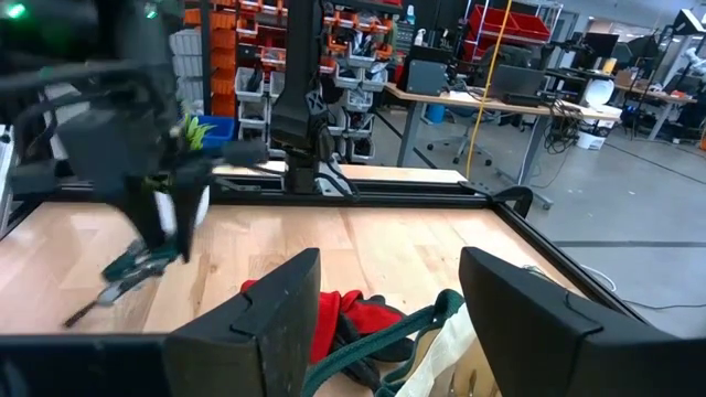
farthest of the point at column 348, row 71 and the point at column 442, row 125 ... The point at column 442, row 125
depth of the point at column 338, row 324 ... 1.0 ft
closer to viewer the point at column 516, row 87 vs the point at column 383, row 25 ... The point at column 383, row 25
